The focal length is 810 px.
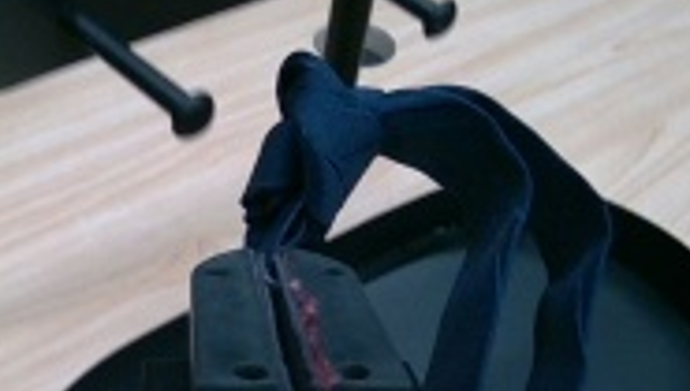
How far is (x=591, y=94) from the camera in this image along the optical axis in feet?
1.63

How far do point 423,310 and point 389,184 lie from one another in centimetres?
8.4

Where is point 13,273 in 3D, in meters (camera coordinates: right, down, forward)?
(-0.147, 0.034, 0.338)

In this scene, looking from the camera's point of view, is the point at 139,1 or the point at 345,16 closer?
the point at 139,1

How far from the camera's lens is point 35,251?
0.35m

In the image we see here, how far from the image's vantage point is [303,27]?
509 mm

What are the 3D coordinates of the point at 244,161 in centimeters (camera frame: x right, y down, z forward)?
(-5.2, -1.7, 41.4)

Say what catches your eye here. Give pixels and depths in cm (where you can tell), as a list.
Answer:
- black rack (39, 9): 14.8 cm
- dark blue fabric strap (501, 176)

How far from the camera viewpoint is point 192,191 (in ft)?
1.29

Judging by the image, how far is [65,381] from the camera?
304 mm

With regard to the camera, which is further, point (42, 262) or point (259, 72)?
point (259, 72)

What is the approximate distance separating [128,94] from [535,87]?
0.23 meters

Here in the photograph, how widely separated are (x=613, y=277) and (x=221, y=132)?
20.0 centimetres

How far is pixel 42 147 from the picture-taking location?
401mm

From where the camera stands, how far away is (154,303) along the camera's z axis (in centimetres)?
34.0

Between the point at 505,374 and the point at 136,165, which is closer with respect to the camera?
the point at 505,374

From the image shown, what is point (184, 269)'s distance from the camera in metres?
0.36

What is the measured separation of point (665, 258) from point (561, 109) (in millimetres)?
131
